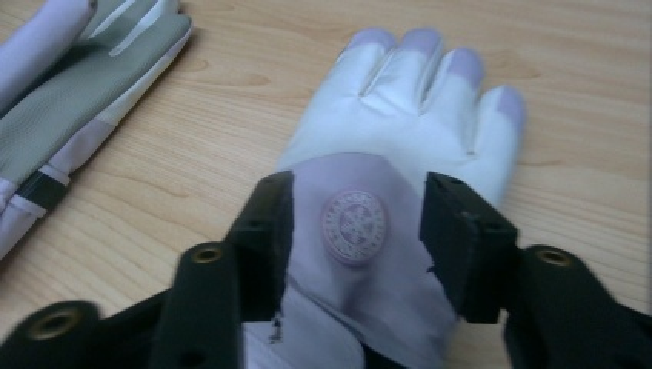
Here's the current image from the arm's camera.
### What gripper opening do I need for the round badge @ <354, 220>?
About 2.4 centimeters

